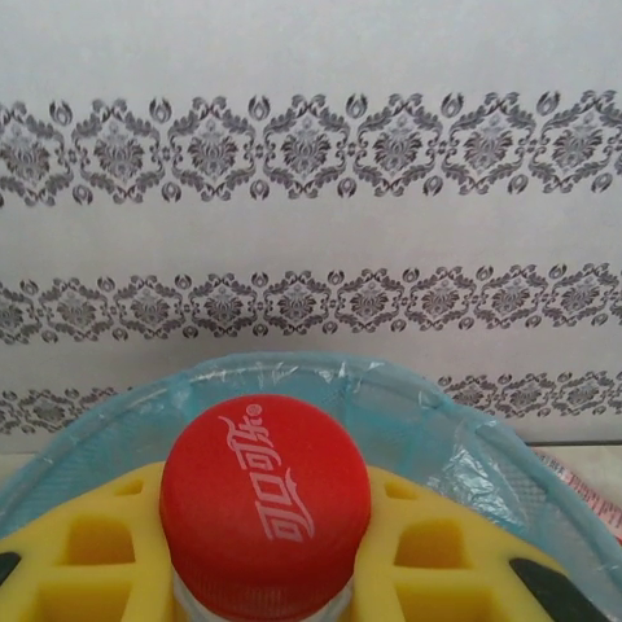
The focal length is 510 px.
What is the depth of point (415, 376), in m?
0.26
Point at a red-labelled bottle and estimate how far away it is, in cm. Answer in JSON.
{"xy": [264, 489], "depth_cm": 7.5}
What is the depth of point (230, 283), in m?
0.40
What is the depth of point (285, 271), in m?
0.40
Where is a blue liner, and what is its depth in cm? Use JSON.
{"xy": [410, 430], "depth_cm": 24.6}
